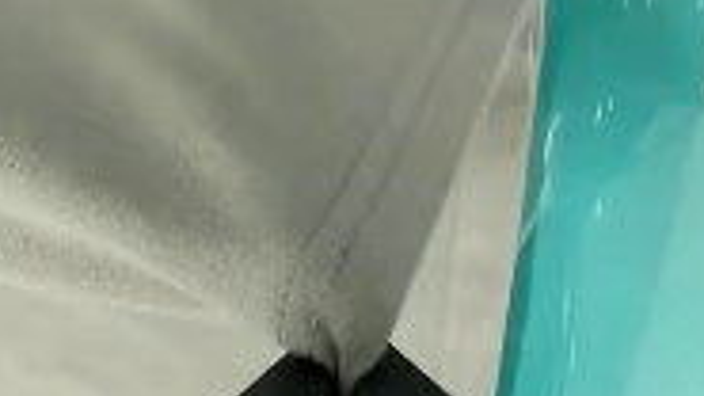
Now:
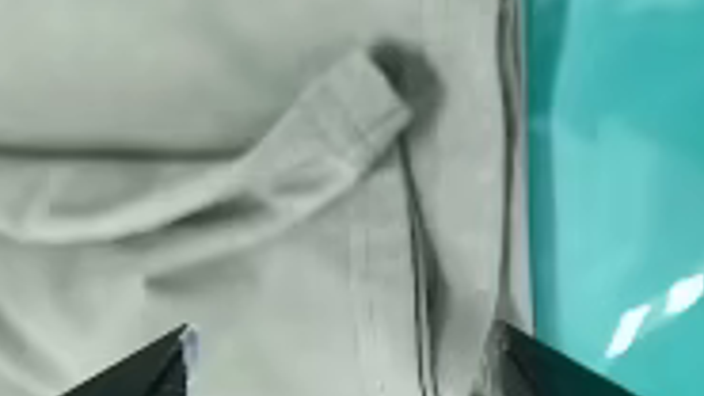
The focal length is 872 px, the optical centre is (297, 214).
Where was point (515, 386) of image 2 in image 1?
on the gripper
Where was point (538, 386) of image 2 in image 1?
on the gripper
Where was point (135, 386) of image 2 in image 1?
on the gripper
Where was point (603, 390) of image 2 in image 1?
on the gripper
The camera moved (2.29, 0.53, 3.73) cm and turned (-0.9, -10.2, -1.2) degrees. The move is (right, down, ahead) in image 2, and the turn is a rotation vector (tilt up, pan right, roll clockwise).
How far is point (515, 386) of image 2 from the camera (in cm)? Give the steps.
Same point in image 1: it moves with the camera, so can't triangulate
Depth ≈ 15.2 cm
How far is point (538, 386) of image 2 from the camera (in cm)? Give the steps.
Same point in image 1: it moves with the camera, so can't triangulate
Depth ≈ 13.9 cm
